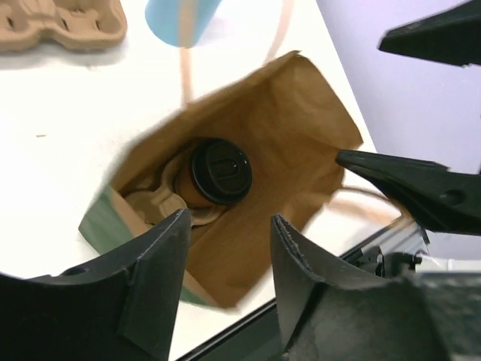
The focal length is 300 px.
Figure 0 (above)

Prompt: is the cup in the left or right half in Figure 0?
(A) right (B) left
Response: B

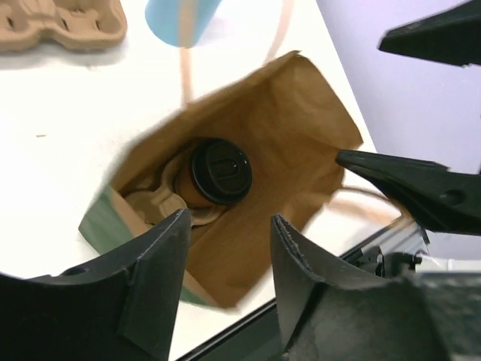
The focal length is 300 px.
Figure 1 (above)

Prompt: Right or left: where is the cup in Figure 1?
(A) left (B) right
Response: A

